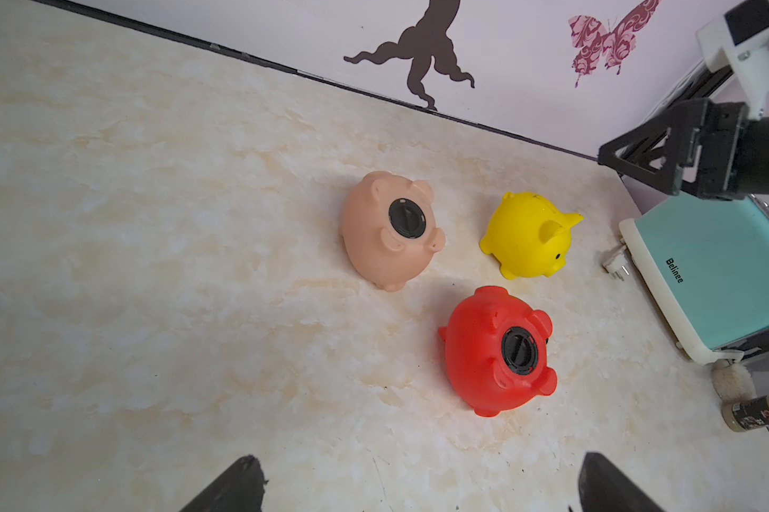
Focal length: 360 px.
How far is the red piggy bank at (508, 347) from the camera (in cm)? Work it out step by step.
Actual size ~ 10.2 cm
Opposite edges: (445, 359), (547, 340)
Size in the image = sqrt((547 - 445)**2 + (359 - 340)**2) = 104 px
Depth = focal length * actual size / size in the image = 360 * 10.2 / 104 = 35.3 cm
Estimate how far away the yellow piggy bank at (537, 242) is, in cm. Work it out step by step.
Actual size ~ 10.8 cm
Opposite edges: (490, 221), (564, 255)
Size in the image = sqrt((564 - 490)**2 + (255 - 221)**2) = 81 px
Depth = focal length * actual size / size in the image = 360 * 10.8 / 81 = 48.0 cm
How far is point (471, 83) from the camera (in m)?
0.690
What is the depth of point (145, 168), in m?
0.386
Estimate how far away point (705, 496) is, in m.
0.457
